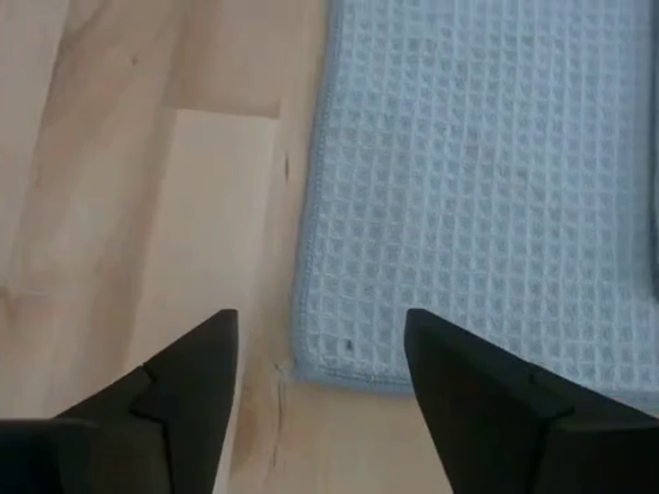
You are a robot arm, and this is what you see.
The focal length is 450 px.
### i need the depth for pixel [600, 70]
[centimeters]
19.5 centimeters, roughly.

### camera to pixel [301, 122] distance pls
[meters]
Looks like 0.173 meters.

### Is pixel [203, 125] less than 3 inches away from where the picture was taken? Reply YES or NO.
NO

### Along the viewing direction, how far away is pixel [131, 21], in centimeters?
Its depth is about 17.2 centimeters.

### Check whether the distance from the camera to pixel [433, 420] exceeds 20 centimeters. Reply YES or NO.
NO

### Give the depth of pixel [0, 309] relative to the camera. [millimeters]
About 145 millimeters from the camera.

